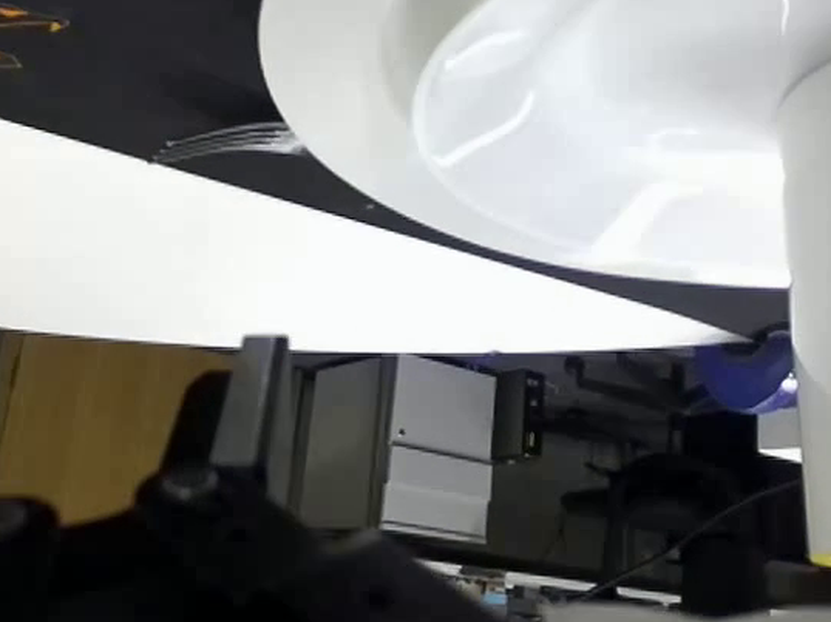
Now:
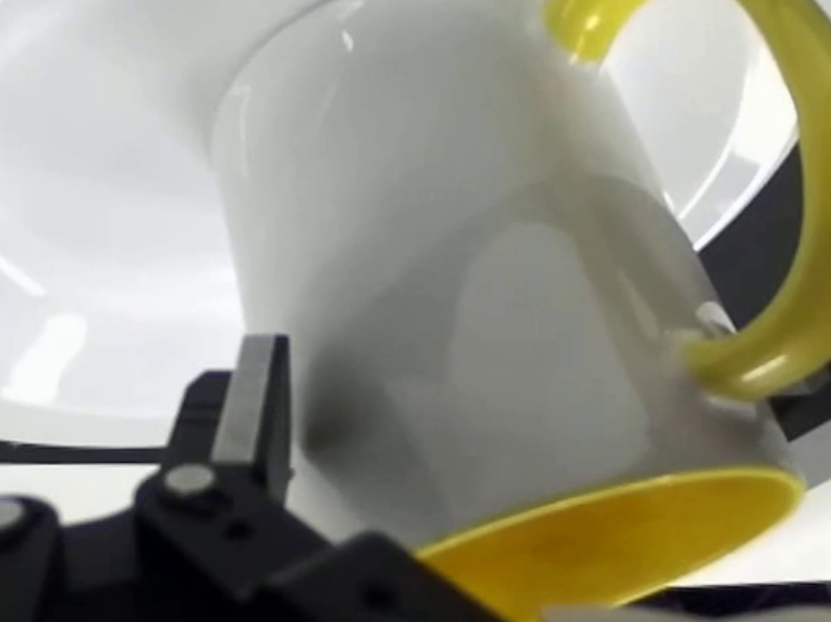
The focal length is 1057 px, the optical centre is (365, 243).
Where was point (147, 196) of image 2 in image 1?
[722, 77]
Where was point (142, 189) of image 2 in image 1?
[725, 70]
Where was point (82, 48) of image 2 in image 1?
out of view
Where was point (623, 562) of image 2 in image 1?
out of view
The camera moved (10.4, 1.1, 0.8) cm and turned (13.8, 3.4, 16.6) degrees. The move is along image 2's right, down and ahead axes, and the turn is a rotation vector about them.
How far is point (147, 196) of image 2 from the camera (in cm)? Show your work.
Match in image 1: (722, 77)
Lens distortion: small
Without the rotation = (722, 77) rotated by (-13.8, -3.4, -16.6) degrees = (624, 247)
Shift in x = 624 - 147 = 477 px
Pixels from centre = 624 - 365 = 259 px
Depth = (focal length · move right - pixels from centre · move ahead) / shift = (1057 · 10.4 - 259 · 0.8) / 477 = (10992.8 - 207.2) / 477 = 10785.6 / 477 = 22.6 cm
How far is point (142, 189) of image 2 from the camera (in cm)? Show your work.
Match in image 1: (725, 70)
Lens distortion: small
Without the rotation = (725, 70) rotated by (-13.8, -3.4, -16.6) degrees = (625, 240)
Shift in x = 625 - 142 = 483 px
Pixels from centre = 625 - 365 = 260 px
Depth = (focal length · move right - pixels from centre · move ahead) / shift = (1057 · 10.4 - 260 · 0.8) / 483 = (10992.8 - 208) / 483 = 10784.8 / 483 = 22.3 cm
